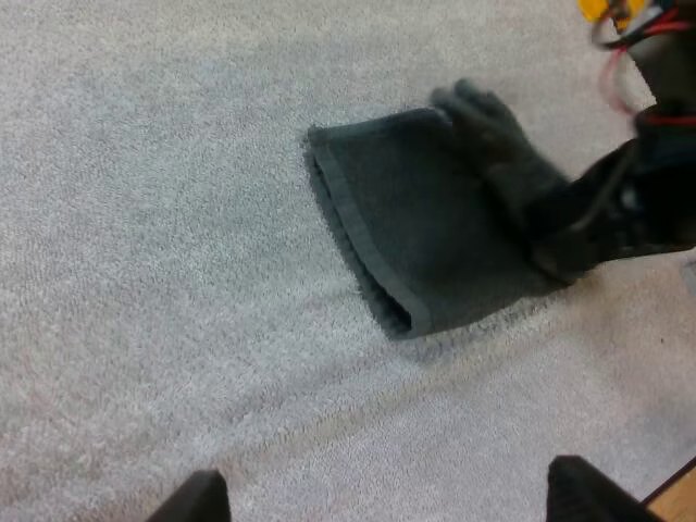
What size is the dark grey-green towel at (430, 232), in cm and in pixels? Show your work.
Real span ≈ 15.4 cm
Opposite edges: (371, 120), (477, 320)
Apparent span = √((477 - 371)² + (320 - 120)²) = 226 px
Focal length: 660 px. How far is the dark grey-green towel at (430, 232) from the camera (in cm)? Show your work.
Distance = focal length × real span / apparent span = 660 × 15.4 / 226 = 45.0 cm
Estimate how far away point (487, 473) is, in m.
0.417
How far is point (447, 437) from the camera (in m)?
0.412
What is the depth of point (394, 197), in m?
0.441
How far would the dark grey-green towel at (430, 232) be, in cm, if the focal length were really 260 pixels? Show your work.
Distance = focal length × real span / apparent span = 260 × 15.4 / 226 = 17.7 cm
